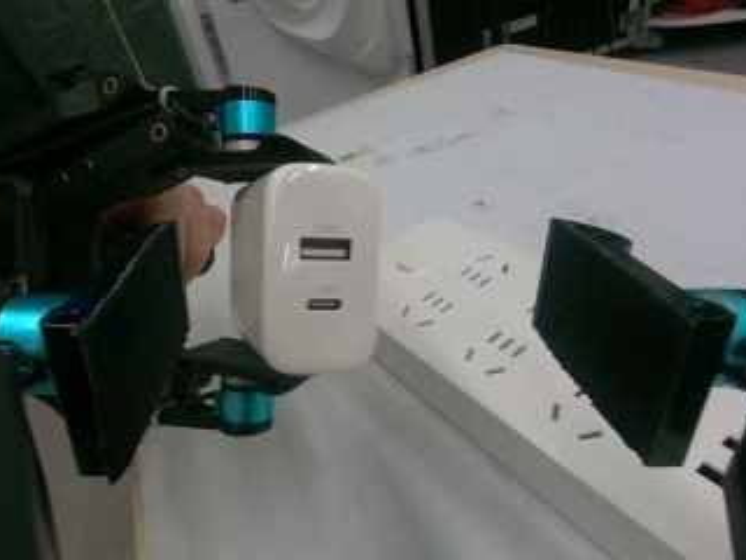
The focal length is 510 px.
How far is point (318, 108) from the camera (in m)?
1.949
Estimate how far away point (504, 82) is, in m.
0.551
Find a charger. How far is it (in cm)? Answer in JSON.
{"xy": [306, 267], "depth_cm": 11.1}
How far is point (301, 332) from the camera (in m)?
0.112
